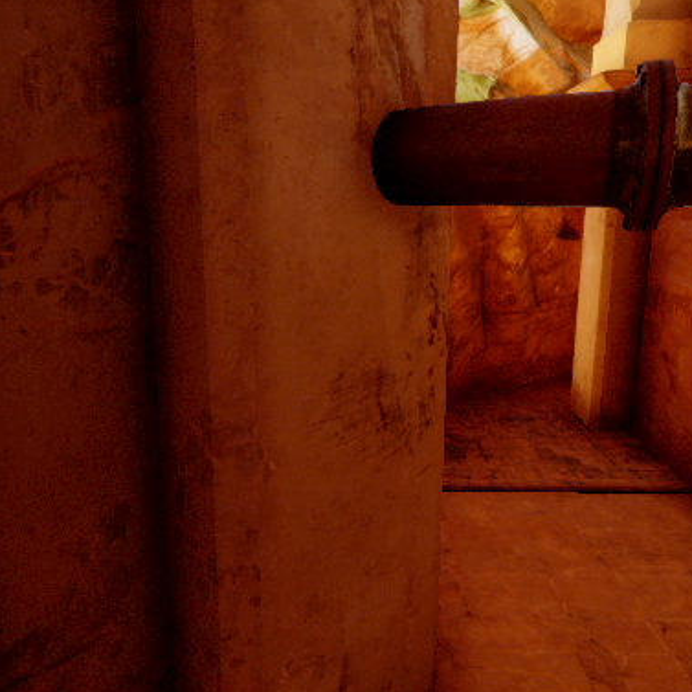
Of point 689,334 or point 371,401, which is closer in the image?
point 371,401

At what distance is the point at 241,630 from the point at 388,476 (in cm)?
118

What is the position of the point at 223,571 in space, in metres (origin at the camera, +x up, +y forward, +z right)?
(-1.10, 2.98, -0.62)

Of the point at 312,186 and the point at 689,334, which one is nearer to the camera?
the point at 312,186

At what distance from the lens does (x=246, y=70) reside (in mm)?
2392

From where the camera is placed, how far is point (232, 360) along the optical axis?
2706 millimetres

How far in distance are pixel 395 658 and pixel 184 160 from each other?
3.44 metres

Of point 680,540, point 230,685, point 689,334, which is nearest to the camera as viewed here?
point 230,685

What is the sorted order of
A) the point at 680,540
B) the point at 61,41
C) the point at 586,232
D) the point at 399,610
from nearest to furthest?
the point at 61,41, the point at 399,610, the point at 680,540, the point at 586,232

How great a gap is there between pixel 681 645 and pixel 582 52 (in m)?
14.6

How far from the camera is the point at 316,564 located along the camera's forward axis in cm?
332

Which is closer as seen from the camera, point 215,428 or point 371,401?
point 215,428

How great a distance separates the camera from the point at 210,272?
2589 millimetres

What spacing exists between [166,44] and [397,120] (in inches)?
46.6

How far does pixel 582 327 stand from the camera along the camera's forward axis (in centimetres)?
1023

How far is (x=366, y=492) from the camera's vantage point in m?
3.53

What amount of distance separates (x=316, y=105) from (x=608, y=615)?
5336mm

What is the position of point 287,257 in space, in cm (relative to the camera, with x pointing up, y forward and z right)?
(43, 275, -29)

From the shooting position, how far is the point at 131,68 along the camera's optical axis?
2644 mm

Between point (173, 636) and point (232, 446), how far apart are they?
4.62 feet

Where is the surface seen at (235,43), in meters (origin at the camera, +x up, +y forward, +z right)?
(1.28, 2.36, -0.47)

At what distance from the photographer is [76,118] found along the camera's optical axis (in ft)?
8.24

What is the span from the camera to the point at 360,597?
368 centimetres
